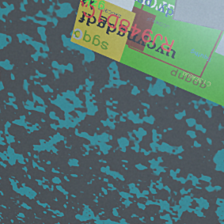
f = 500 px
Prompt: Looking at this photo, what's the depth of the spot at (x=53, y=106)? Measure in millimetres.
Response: 397 millimetres

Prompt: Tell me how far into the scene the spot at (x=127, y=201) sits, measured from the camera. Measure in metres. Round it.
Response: 0.43 metres

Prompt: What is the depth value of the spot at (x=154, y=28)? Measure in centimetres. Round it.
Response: 32 centimetres

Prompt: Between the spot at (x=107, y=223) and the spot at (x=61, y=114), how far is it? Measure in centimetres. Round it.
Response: 12 centimetres

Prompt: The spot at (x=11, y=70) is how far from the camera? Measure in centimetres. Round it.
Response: 39 centimetres

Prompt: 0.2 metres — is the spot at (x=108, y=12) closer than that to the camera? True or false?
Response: false

